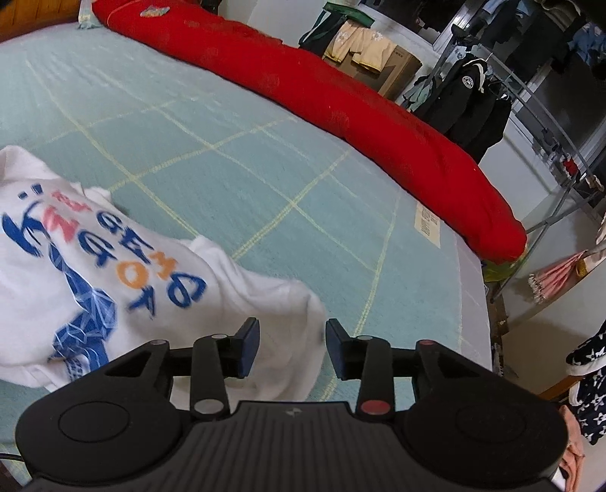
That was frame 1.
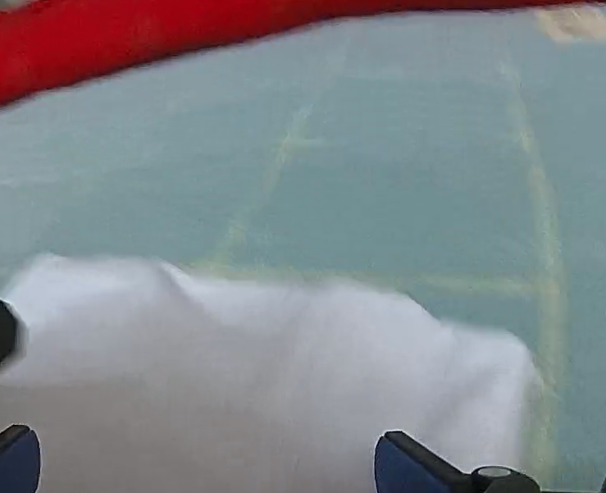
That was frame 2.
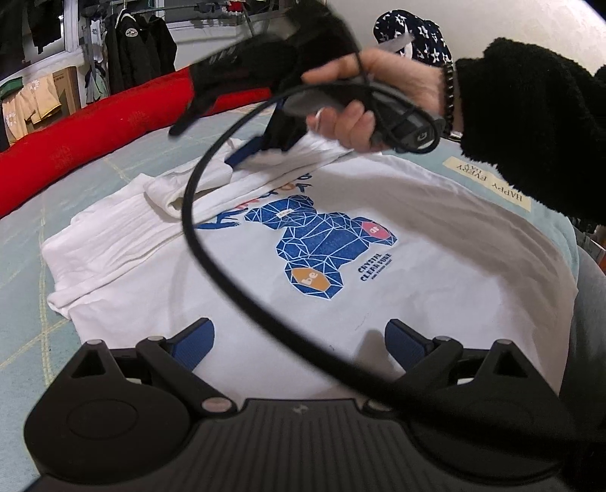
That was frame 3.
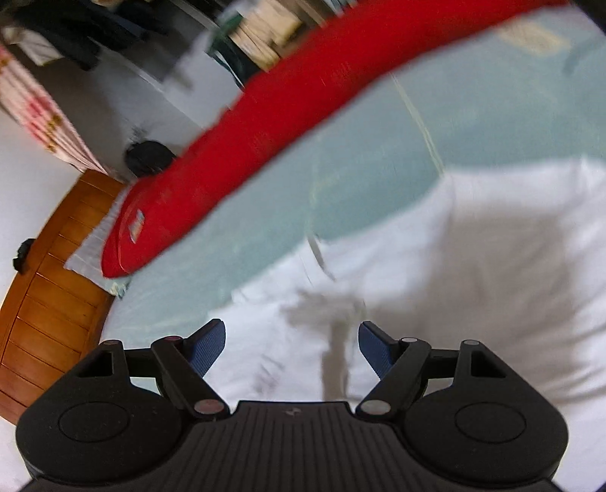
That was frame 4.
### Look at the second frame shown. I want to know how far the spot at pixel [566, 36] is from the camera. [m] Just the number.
0.501

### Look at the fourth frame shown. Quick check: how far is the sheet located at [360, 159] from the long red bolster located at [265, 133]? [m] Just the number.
0.213

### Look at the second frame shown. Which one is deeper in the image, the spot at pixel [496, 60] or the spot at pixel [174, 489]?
spot at pixel [496, 60]

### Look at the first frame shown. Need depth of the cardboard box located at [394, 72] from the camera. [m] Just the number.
1.356

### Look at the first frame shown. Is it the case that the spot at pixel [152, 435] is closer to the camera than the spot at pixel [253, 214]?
Yes

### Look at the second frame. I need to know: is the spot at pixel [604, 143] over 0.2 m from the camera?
Yes

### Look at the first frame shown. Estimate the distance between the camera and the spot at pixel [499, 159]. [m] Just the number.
1.740

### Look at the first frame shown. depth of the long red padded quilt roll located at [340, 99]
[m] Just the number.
0.581

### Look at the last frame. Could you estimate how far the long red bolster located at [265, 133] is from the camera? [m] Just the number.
0.449

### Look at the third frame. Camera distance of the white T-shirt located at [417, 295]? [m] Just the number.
0.178

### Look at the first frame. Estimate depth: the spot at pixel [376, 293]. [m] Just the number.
0.358

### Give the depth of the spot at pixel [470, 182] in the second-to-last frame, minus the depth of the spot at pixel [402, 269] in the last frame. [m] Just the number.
0.154

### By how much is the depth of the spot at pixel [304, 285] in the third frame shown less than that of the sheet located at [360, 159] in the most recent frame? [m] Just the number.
0.126

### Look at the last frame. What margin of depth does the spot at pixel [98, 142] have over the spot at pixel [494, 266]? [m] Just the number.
1.296

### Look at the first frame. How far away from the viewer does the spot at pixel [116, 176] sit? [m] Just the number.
0.274

